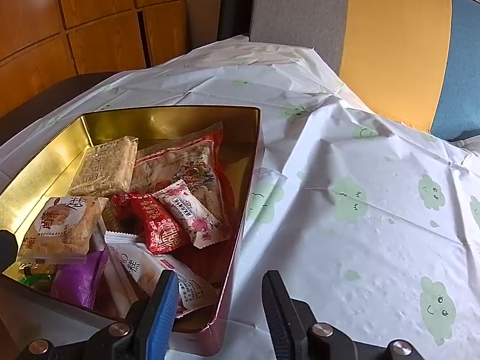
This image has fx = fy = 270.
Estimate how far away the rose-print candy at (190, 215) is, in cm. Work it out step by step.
Physical span ≈ 2.4 cm
Edge pixels: (180, 224), (203, 205)
Span in pixels = sqrt((203 - 180)^2 + (224 - 205)^2) = 30 px
Depth = focal length * physical span / span in pixels = 270 * 2.4 / 30 = 21.6 cm
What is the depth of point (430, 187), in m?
0.280
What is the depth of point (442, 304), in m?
0.176
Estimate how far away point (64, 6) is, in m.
0.681
